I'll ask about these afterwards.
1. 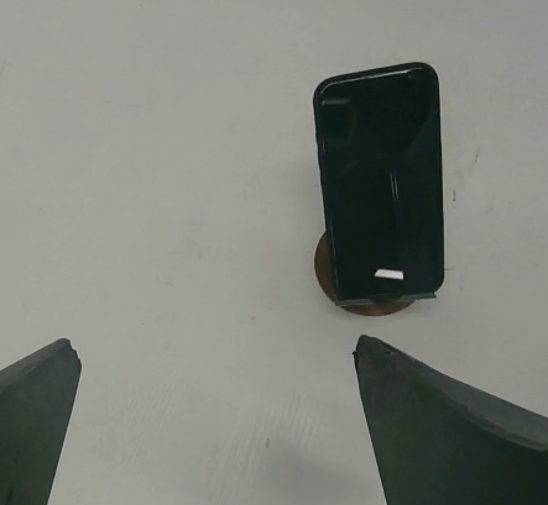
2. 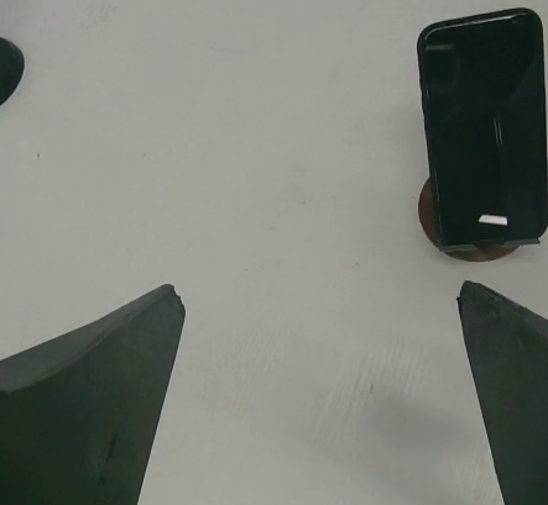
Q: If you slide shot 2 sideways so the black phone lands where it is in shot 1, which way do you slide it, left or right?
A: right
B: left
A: B
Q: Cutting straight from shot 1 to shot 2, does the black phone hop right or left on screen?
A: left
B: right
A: B
